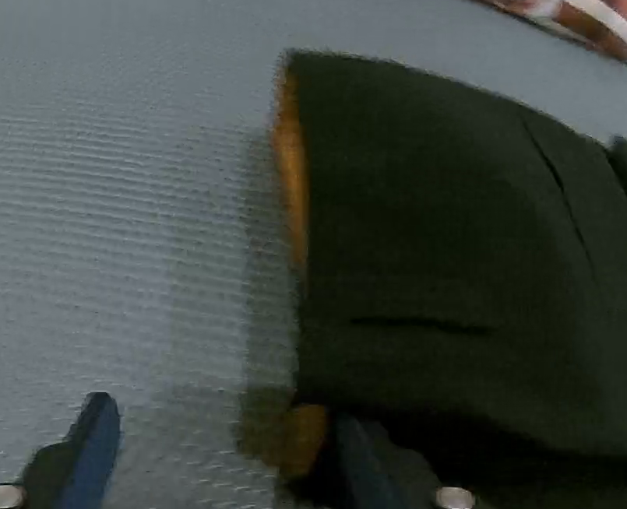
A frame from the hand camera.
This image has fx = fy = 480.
> Is distance camera to the grey textured mat at (7, 219) smaller than 10 centimetres?
No.
> Please tell me whether point (281, 460) or point (89, 205) is farther from the camera.
Point (89, 205).
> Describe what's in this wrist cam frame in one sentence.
A dark, fabric-like item with orange-brown showing at its edge lies on a grey textured surface, with two gripper fingertips at the bottom and part of a red, brown and white item in the top right corner.
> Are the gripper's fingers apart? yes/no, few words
Yes, they're apart.
> Point (553, 406) from the grey textured mat at (7, 219), distance in centimeters?
22.0 centimetres.
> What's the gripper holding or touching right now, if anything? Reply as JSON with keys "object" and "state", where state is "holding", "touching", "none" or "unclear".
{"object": "dark item with an orange-brown edge", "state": "unclear"}
